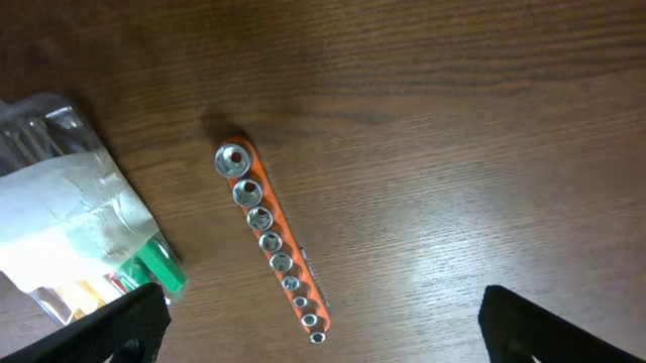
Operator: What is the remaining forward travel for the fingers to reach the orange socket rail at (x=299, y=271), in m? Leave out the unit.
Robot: 0.074
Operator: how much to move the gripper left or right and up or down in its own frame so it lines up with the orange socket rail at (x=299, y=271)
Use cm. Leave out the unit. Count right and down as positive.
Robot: -1.2, 5.2
